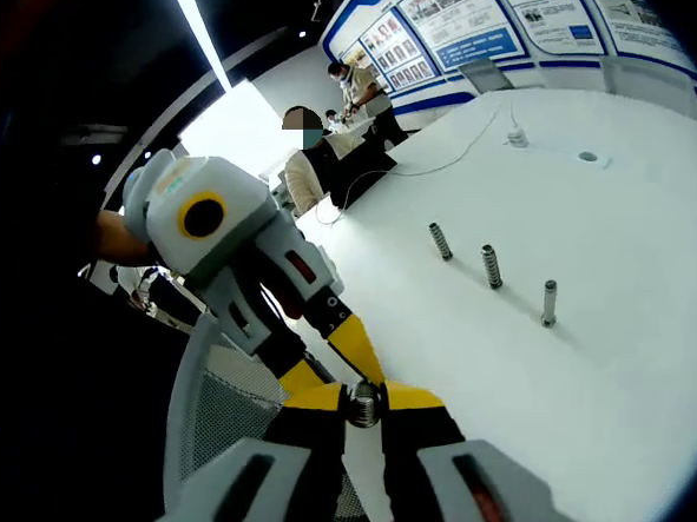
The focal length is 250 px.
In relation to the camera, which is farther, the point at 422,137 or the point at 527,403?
the point at 422,137

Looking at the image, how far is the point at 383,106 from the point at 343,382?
2.516 metres

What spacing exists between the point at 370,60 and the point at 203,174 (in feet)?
13.419

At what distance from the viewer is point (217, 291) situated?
0.145 meters

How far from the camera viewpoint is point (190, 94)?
8.487 feet

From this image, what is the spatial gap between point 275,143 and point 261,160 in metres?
0.394

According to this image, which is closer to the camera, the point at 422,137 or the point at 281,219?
the point at 281,219

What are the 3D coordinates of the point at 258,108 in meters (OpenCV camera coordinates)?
(-1.596, -2.642, 3.541)

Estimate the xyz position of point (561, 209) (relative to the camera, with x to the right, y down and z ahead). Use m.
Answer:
(0.293, -0.075, 0.244)

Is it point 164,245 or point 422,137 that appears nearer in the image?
point 164,245

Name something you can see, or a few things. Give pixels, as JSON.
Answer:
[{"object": "tabletop", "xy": [625, 295]}]

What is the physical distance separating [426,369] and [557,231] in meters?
0.237

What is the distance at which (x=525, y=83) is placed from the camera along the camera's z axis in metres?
1.330

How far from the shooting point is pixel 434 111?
270.8 cm

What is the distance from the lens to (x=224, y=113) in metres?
3.351

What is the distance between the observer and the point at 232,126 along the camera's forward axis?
11.489 feet

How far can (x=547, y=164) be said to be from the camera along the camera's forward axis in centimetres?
31.5

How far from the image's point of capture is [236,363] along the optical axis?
0.303 meters
